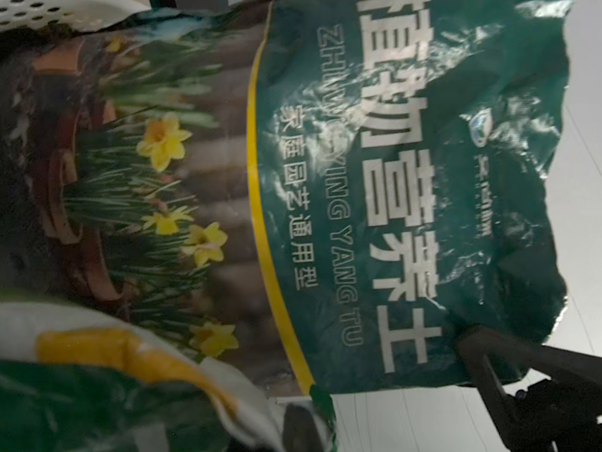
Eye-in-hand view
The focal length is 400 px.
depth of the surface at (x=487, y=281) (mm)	208
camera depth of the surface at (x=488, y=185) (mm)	196
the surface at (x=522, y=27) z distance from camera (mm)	179
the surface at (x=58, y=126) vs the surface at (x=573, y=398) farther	surface at (x=573, y=398)
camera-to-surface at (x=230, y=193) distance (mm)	172
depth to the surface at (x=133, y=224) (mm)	173
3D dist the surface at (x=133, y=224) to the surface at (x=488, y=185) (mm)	165
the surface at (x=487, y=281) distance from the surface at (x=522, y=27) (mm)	112
